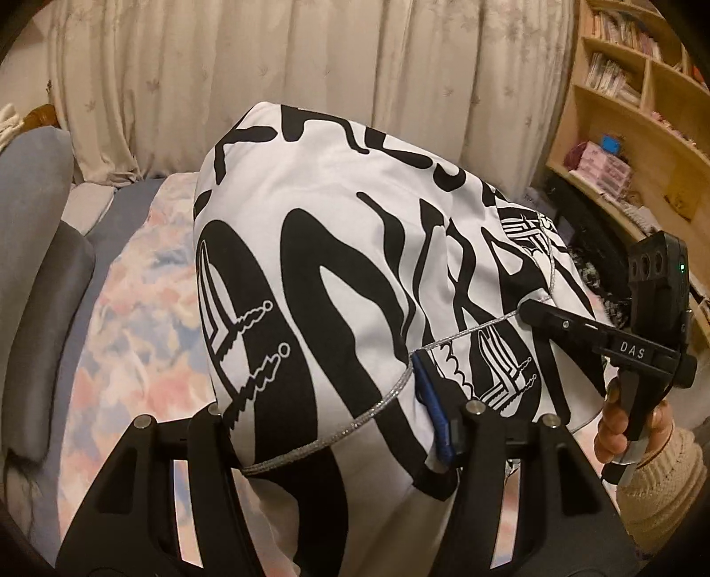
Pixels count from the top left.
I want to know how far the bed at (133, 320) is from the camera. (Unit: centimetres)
46.0 cm
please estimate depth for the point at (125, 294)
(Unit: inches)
19.5 in
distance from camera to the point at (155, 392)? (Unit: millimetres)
377 mm
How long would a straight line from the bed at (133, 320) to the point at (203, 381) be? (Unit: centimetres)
23.8 cm
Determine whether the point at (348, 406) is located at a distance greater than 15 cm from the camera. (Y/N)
N
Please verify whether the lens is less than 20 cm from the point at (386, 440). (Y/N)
Y
